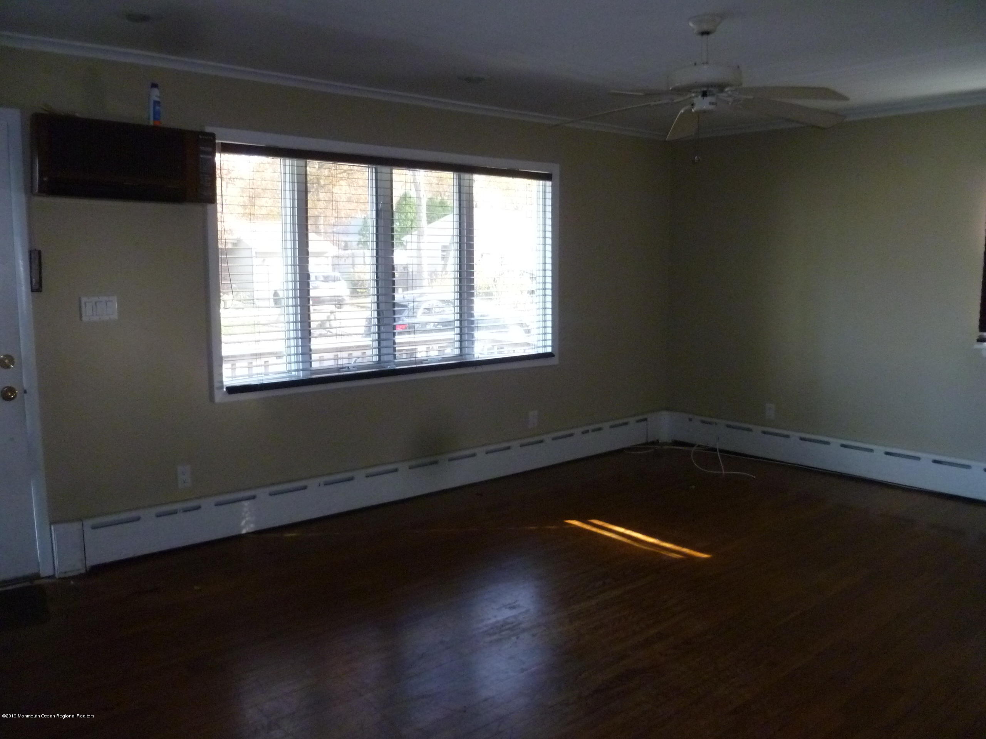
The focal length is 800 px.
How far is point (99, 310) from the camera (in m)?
3.759
